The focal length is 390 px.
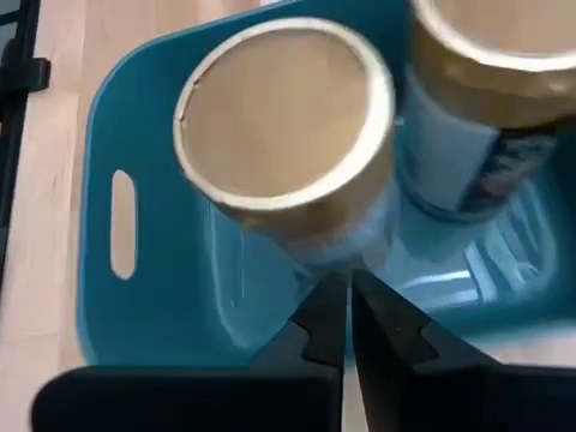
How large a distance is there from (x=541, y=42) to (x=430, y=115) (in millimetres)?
37

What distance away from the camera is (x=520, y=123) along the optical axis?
10.5 cm

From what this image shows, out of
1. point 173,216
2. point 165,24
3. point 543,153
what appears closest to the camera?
point 543,153

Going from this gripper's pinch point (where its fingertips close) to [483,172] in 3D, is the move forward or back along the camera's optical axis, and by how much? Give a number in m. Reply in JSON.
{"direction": "forward", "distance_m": 0.025}

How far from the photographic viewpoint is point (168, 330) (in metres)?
0.164

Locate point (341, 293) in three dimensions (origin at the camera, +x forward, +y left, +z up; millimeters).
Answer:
(88, -12, -18)

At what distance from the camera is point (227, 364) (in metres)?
0.177

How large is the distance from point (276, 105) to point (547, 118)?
0.245ft

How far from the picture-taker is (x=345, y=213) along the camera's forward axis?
9.9cm

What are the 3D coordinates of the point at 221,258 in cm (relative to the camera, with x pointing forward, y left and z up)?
(21.2, 3.6, -2.3)

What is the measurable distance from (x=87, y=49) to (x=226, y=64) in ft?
0.820

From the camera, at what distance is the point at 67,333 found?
224 millimetres

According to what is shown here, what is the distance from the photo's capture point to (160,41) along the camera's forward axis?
16.6cm

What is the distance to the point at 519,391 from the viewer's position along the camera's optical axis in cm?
3.4

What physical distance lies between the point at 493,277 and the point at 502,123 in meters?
0.095

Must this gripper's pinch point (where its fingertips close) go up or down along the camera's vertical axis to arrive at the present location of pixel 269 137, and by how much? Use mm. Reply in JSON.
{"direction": "up", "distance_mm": 39}

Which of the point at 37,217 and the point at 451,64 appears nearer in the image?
the point at 451,64

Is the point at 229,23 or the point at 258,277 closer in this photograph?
the point at 229,23

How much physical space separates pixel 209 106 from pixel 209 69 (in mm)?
11

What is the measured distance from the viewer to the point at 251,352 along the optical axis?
0.190m

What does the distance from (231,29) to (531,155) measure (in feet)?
0.411

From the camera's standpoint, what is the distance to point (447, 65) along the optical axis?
0.099 m

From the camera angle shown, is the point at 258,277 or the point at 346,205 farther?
the point at 258,277

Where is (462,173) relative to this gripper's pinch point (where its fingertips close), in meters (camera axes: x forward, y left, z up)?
(0.030, -0.047, 0.035)

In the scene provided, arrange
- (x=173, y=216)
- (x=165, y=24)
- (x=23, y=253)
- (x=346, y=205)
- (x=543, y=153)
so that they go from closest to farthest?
(x=346, y=205) < (x=543, y=153) < (x=173, y=216) < (x=23, y=253) < (x=165, y=24)

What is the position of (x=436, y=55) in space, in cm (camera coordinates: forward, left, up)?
(10.0, -3.9, 4.2)

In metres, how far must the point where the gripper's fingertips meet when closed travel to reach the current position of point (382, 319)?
0.034
